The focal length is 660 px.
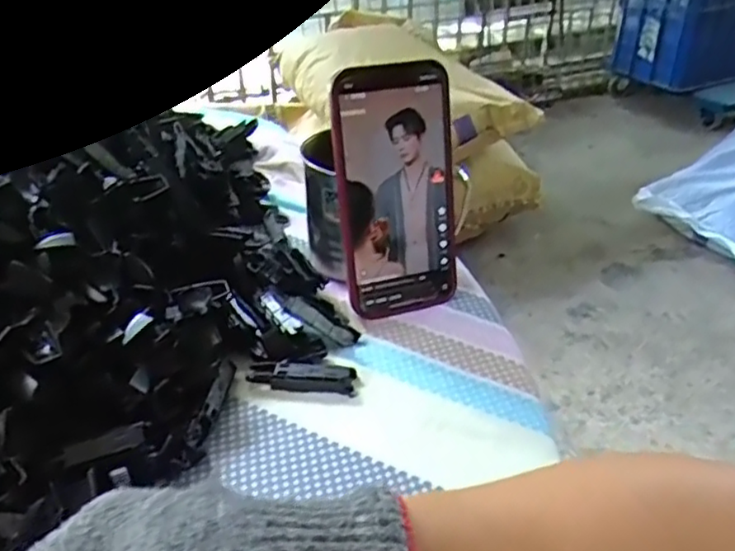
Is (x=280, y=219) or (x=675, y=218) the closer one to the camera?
(x=280, y=219)

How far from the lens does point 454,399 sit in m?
0.38

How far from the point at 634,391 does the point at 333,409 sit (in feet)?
4.29

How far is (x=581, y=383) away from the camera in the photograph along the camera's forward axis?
4.961ft

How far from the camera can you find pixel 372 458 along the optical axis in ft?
1.14

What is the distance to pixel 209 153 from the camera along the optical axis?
0.50 meters

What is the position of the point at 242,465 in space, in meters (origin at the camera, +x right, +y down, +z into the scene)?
(-0.066, 0.100, 0.344)

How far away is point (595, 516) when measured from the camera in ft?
0.81

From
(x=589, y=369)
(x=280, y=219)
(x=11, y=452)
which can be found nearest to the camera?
(x=11, y=452)

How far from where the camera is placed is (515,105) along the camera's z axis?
1.80 meters

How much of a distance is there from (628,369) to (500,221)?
67.8cm

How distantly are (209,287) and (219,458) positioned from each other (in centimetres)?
10.8

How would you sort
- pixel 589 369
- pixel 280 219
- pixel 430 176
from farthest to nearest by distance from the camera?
pixel 589 369, pixel 280 219, pixel 430 176

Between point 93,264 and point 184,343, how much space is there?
70 mm

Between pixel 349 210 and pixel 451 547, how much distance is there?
238 millimetres

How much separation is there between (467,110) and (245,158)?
4.044 feet

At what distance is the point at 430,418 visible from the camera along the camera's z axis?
36.8cm

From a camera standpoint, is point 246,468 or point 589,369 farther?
point 589,369

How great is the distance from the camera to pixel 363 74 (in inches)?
15.64

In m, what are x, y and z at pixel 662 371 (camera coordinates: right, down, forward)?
(0.690, 0.224, 1.531)

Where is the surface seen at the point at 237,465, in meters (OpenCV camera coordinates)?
(-0.068, 0.099, 0.343)

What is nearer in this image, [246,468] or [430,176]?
[246,468]

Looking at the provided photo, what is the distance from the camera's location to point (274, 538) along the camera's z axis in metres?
0.20
